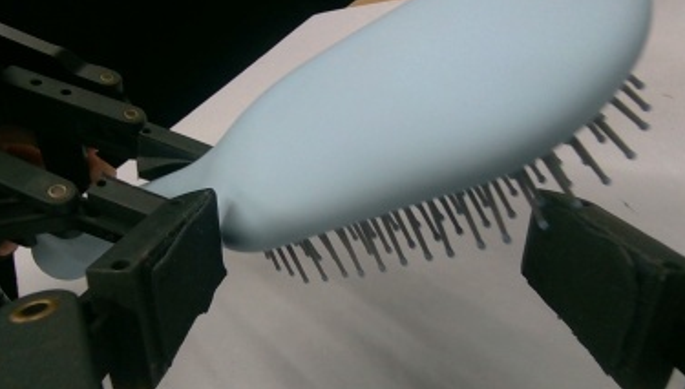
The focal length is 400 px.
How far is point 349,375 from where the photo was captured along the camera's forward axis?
0.152 meters

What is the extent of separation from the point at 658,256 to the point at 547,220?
0.075 feet

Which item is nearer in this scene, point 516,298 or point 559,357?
point 559,357

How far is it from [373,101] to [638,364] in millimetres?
67

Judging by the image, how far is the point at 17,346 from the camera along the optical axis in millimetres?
53

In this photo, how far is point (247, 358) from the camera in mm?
179

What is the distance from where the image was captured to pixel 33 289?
0.323m

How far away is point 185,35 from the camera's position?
3.492 ft

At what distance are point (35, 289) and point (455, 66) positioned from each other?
0.382 metres

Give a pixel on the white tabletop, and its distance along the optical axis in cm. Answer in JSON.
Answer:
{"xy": [430, 347], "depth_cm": 14.6}

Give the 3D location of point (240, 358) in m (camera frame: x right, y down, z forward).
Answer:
(-0.047, 0.076, 0.181)

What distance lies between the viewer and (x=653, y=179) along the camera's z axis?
157mm

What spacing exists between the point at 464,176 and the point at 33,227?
0.123 metres

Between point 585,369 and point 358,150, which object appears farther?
point 585,369

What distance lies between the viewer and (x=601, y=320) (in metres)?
0.072

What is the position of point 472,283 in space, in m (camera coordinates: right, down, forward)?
(0.052, 0.036, 0.158)

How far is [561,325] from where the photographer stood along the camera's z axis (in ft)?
0.435

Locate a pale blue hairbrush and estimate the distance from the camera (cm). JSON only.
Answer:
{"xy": [430, 119], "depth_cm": 7.8}

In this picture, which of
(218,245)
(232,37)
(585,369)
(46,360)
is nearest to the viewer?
(46,360)
